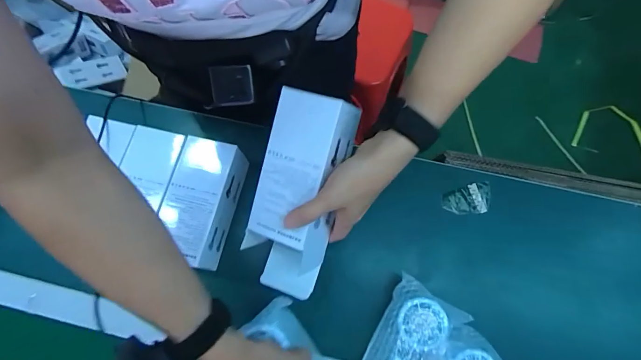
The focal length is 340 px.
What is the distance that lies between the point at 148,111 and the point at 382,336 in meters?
0.485

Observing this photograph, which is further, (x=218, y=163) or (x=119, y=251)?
(x=218, y=163)

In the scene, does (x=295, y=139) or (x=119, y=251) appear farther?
(x=295, y=139)

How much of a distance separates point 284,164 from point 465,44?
0.672ft

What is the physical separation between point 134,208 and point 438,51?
0.304 meters

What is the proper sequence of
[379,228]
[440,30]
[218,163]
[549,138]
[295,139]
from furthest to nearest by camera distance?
[549,138] → [379,228] → [218,163] → [295,139] → [440,30]

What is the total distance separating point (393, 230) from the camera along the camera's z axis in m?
0.494

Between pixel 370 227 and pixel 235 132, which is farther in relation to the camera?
pixel 235 132

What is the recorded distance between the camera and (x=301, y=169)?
0.353 metres

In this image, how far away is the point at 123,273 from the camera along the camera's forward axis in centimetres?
26.6

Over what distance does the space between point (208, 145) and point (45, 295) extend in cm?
31.2

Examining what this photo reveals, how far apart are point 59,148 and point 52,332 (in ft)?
2.647

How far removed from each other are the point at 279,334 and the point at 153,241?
17.7 cm

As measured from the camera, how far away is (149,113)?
54.6cm

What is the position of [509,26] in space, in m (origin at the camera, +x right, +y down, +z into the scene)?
(0.152, -0.124, 0.270)

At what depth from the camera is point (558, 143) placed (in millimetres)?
1283

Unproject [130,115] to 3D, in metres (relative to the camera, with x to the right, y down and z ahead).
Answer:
(-0.309, -0.105, 0.546)

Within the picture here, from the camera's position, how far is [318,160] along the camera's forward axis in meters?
0.347

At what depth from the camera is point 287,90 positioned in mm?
357

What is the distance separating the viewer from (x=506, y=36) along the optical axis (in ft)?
0.899

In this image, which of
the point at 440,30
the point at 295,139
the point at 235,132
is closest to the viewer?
the point at 440,30

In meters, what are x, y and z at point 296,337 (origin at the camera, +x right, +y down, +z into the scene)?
(-0.028, 0.188, 0.400)

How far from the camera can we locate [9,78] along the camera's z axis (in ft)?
0.720
